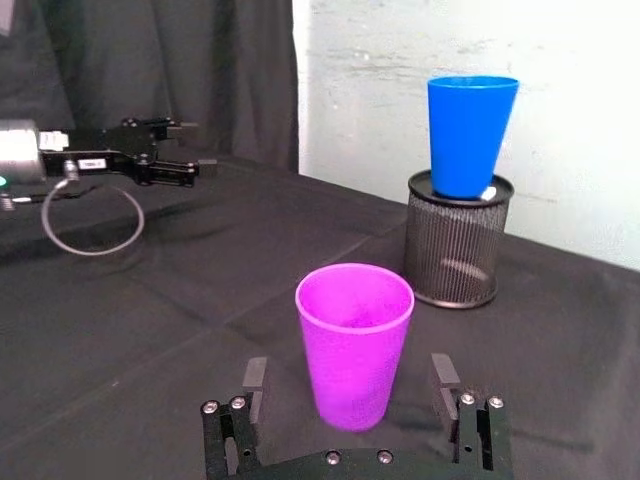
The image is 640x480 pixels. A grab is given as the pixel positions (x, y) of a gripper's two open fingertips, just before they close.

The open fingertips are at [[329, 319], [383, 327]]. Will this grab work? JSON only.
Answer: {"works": false, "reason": "too_narrow"}

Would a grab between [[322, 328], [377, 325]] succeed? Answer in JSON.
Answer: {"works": false, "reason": "too_narrow"}

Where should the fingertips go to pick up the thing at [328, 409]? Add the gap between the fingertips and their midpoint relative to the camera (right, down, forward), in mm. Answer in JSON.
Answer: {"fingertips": [[279, 332], [429, 343]], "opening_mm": 83, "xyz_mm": [19, 54, 219]}

